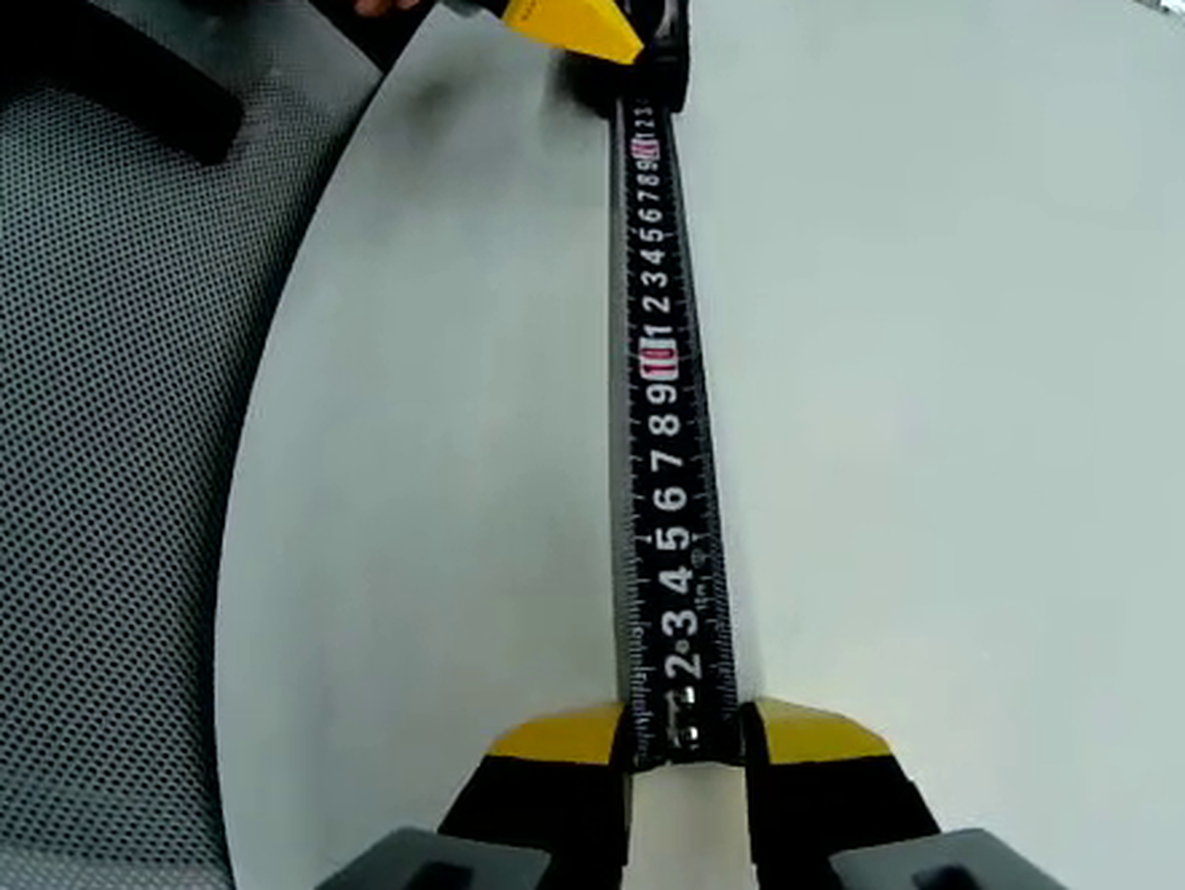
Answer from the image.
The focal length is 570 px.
Find the true width of the tape measure @ x=671, y=583. Round it.
Answer:
2 cm
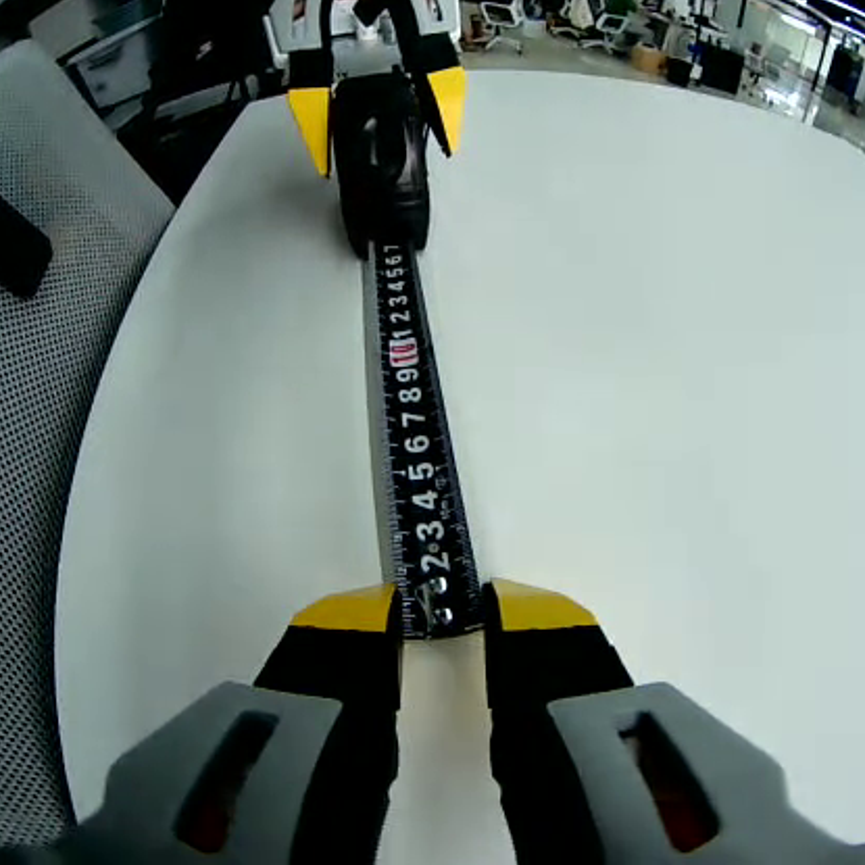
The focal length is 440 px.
Find the true width of the black tape measure @ x=436, y=574.
[a] 4 cm
[b] 2 cm
Answer:
b
